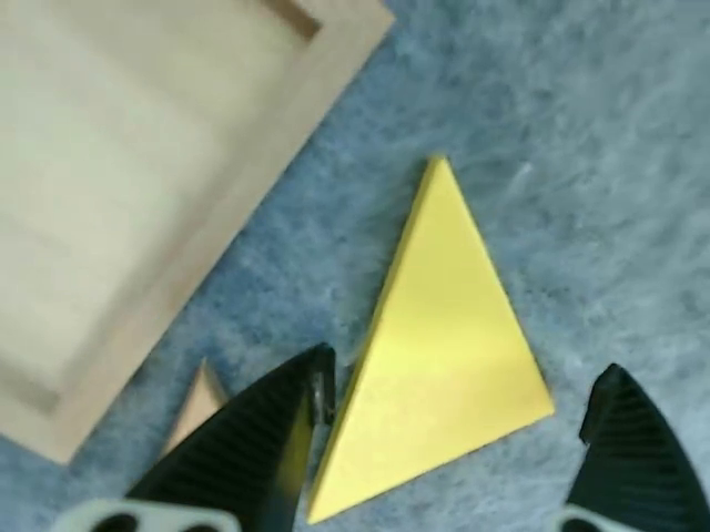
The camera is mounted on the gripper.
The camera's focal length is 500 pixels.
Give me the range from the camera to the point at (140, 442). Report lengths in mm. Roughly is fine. 126
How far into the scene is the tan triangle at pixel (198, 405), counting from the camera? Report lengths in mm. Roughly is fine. 112
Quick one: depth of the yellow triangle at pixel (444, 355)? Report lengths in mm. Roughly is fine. 121
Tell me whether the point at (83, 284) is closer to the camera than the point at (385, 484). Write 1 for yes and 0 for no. 1
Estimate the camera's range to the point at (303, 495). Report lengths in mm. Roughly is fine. 134
